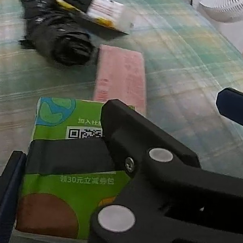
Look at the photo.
From the camera's viewpoint, the closer of the spot at pixel <78, 123> and the spot at pixel <197, 34> is the spot at pixel <78, 123>.
The green tissue pack at pixel <71, 166> and the spot at pixel <216, 121> sit about 14.2 cm from each other.
From the lens, the green tissue pack at pixel <71, 166> is about 10.2 cm away.
The spot at pixel <216, 121> is at a depth of 19.8 cm.
